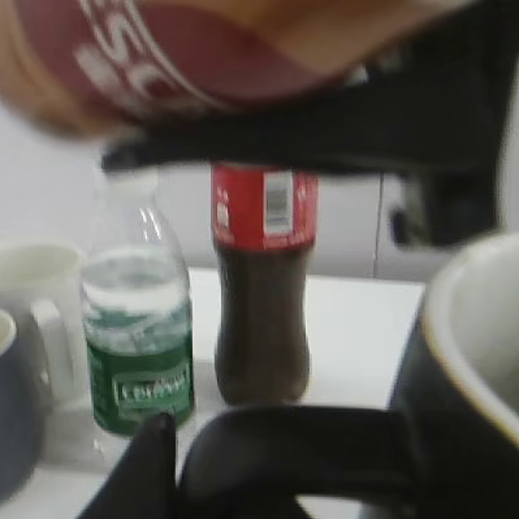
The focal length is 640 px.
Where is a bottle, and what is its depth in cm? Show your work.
Location: (263, 211)
Endpoints: (221, 284), (305, 284)
Apparent span = 305 - 221 = 84 px
True span ~ 5.0 cm
Distance from the camera = focal length * true span / apparent span = 640 * 5.0 / 84 = 38.1 cm
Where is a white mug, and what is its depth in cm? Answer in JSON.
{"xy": [7, 276], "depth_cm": 43.6}
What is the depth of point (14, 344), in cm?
33.9
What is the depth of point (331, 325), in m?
0.51
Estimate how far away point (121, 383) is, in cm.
33.6
